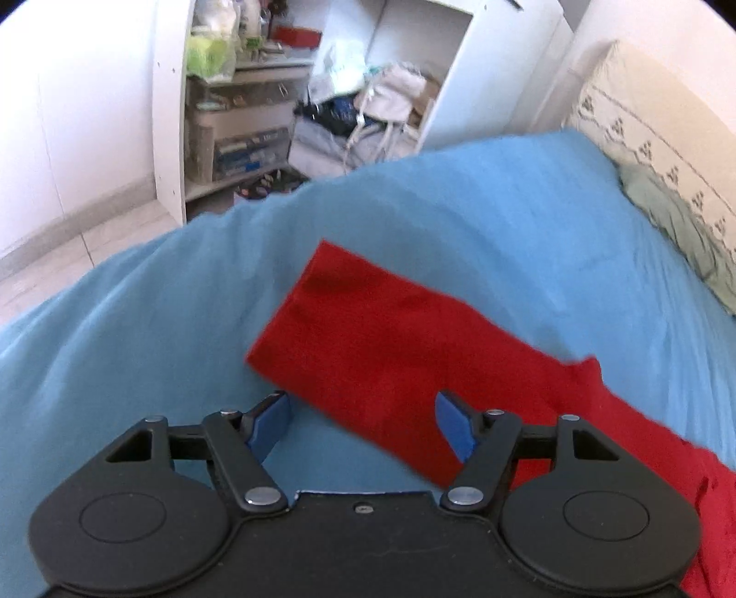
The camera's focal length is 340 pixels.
Question: Tell me if pixel (655, 350) is beyond 200mm from the camera. Return a boolean.
Answer: True

Question: If I'm looking through this camera, how far away is pixel (307, 474)?
Answer: 135mm

Question: Need depth of pixel (509, 330) from the camera.
Answer: 226mm

Question: Check which of pixel (538, 194) and pixel (486, 397) is farther from the camera.
Answer: Pixel (538, 194)

Question: I need to know which of pixel (459, 371) and pixel (424, 281) is farther from the camera.
Answer: Pixel (424, 281)

Question: Work out how far pixel (307, 474) is from pixel (655, 350).
Answer: 416mm

Question: Let me check the distance from pixel (424, 281) to pixel (538, 194).
Answer: 320mm

Question: What's the distance between pixel (459, 371) and pixel (509, 330)?
Answer: 73mm

